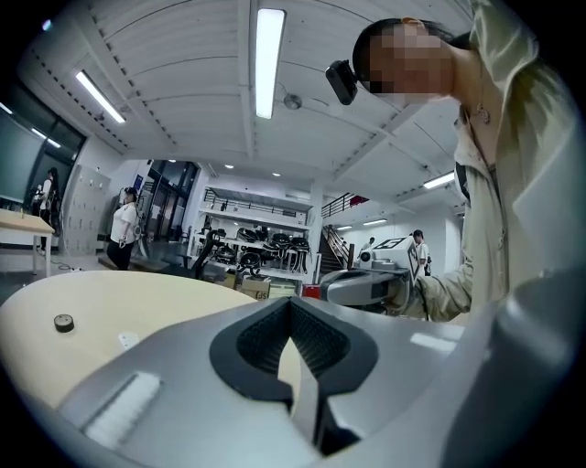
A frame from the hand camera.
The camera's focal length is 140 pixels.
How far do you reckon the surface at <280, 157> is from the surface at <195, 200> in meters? 5.7
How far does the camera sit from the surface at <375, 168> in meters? 2.5
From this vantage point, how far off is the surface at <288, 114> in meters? 1.6
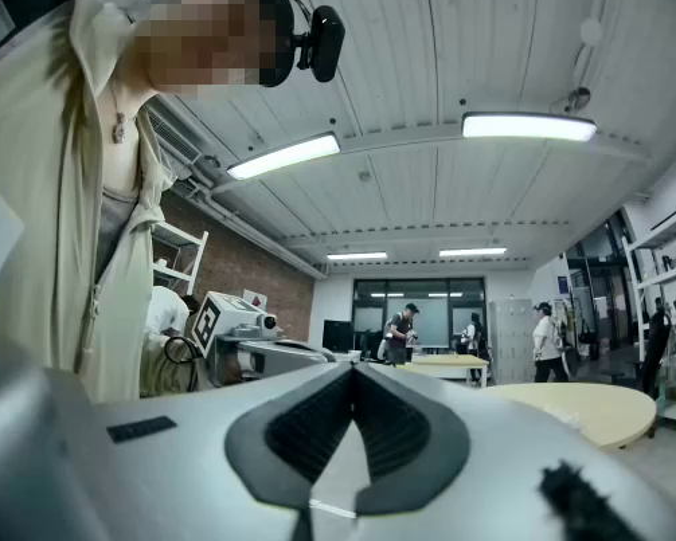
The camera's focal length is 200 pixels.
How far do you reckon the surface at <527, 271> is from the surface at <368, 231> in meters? 4.2
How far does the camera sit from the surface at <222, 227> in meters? 3.0
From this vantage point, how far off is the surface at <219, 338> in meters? 0.2
